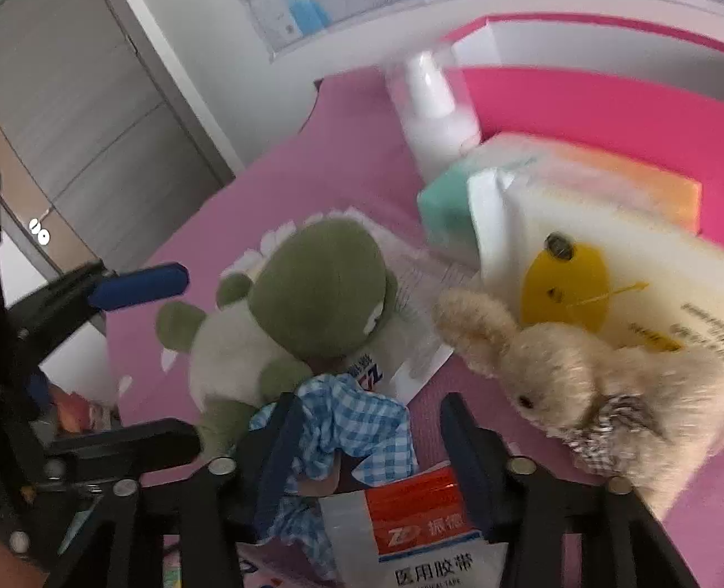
[INFO] more remote of the point at column 393, row 210 and the wipes pack at column 614, row 278: The point at column 393, row 210.
[INFO] distance between the scrunchie at column 358, row 423 and the medical tape packet at column 423, row 546: 5.3 centimetres.
[INFO] the medical tape packet at column 423, row 546 distance to camera: 9.4 centimetres.
